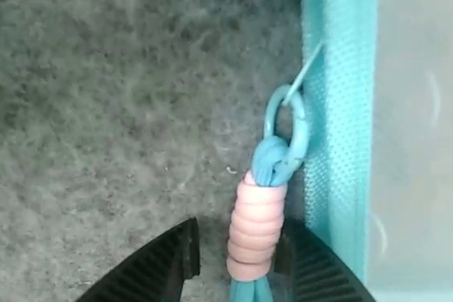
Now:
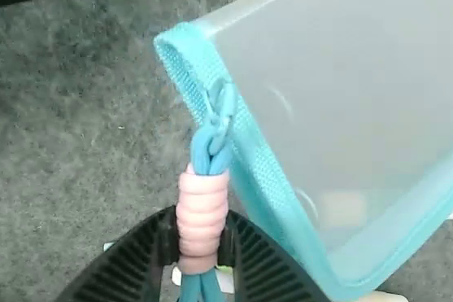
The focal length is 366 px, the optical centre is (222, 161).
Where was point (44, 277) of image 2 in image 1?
out of view
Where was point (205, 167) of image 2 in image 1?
moved
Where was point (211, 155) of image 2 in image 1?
moved
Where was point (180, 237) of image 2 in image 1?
moved
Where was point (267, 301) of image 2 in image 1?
on the gripper
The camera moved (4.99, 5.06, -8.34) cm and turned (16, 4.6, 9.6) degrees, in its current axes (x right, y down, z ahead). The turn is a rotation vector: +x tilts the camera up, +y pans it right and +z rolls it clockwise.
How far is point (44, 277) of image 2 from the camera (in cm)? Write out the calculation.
In image 1: out of view, so can't triangulate
Estimated depth: about 20.0 cm
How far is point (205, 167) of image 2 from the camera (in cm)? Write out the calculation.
In image 1: it moved, so can't triangulate
Estimated depth: about 12.3 cm
